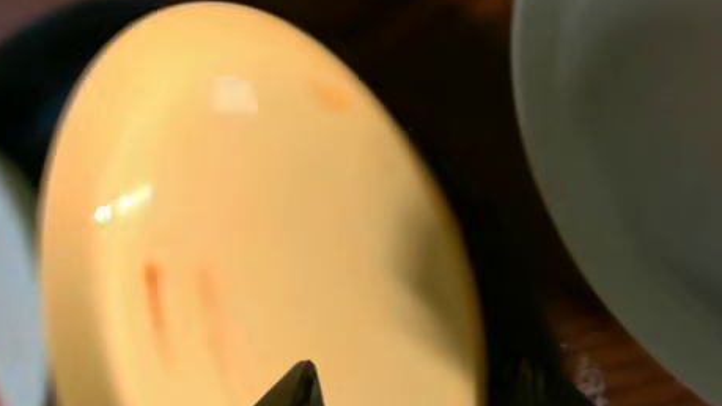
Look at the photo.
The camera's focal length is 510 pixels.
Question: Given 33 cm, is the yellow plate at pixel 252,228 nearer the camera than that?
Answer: Yes.

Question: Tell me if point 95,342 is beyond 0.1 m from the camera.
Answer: Yes.

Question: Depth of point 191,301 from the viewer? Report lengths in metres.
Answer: 0.187 m.

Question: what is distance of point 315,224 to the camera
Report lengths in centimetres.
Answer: 15.7 cm.

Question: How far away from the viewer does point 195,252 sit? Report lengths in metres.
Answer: 0.183 m.

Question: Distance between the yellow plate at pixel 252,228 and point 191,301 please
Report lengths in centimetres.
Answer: 4.0 cm.

